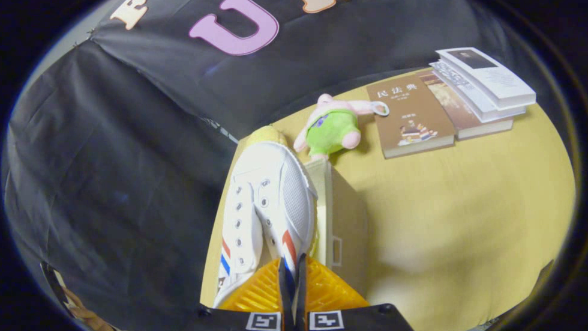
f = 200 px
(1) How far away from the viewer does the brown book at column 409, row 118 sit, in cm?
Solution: About 37.9 cm
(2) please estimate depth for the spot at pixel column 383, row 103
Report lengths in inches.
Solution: About 17.0 in
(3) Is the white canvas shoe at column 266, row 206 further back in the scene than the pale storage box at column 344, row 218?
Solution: No
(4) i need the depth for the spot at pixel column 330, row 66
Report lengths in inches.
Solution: About 25.8 in
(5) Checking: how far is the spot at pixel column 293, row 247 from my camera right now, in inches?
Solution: About 4.9 in
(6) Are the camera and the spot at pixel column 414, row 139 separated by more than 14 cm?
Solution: Yes
